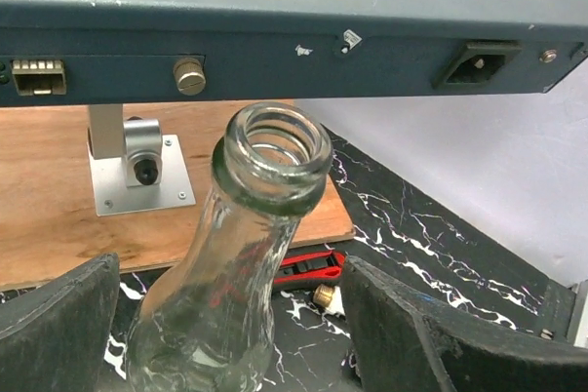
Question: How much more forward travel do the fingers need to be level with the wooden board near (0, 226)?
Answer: That'd be 15.7 cm.

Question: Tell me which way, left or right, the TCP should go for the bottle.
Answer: Easy: left.

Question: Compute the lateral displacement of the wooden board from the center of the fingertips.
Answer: That's 21.4 cm to the left.

